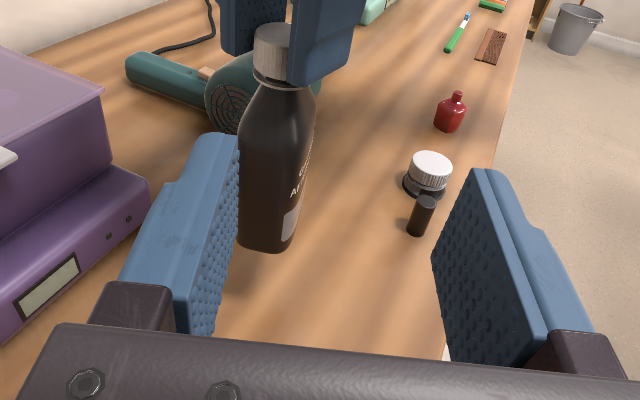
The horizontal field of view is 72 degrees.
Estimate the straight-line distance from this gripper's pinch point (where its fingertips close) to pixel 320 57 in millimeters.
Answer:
89

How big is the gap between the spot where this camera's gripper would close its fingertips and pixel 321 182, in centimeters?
29.4

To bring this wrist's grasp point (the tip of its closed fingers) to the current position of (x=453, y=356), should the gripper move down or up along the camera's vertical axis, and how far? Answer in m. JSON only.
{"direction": "down", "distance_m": 0.040}

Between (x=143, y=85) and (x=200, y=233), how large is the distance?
17.98 inches

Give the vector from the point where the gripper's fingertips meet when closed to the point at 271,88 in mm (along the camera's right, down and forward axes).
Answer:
(-31, -54, 84)

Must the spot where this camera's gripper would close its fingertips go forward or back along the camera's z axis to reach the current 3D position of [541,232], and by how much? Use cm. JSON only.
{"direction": "back", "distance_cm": 2.7}

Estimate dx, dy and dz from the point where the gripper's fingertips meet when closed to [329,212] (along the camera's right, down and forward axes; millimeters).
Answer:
(1, 10, 264)

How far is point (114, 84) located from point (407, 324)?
408mm

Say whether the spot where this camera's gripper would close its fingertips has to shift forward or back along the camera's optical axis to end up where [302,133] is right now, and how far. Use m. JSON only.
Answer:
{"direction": "forward", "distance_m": 0.092}

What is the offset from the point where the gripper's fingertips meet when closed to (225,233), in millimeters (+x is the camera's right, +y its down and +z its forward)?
(-31, 8, -19)

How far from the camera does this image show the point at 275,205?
243 millimetres

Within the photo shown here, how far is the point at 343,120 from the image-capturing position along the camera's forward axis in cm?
51.2

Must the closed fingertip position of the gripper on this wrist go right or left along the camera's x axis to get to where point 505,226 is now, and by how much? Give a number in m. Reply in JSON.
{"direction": "right", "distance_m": 0.036}

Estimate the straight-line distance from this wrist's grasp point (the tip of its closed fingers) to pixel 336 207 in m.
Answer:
0.270

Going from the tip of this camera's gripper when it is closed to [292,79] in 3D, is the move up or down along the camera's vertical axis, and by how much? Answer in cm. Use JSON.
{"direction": "up", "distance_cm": 5.4}

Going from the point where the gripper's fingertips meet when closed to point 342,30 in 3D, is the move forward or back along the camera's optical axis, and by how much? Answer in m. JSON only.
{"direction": "forward", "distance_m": 0.064}

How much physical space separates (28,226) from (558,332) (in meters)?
0.310

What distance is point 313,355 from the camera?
0.065 m

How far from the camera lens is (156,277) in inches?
3.11

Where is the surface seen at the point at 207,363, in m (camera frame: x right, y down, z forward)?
(-0.016, 0.023, 0.062)
